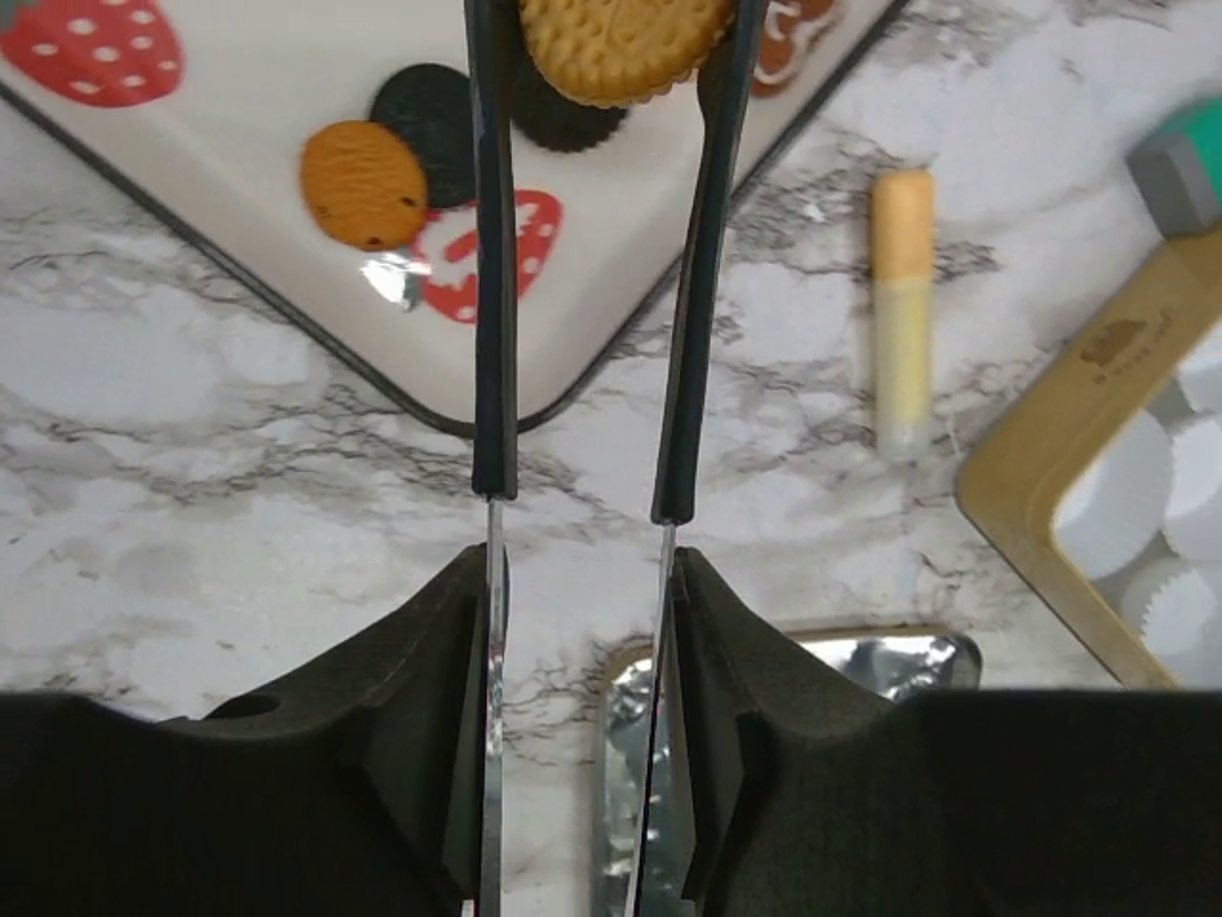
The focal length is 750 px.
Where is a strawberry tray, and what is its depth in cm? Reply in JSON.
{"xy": [193, 100], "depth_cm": 24.3}
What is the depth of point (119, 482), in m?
0.268
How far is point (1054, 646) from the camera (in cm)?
37.7
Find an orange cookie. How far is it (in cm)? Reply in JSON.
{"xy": [363, 180], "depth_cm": 24.3}
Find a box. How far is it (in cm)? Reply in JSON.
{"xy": [1121, 358], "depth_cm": 30.6}
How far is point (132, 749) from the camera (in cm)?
3.9
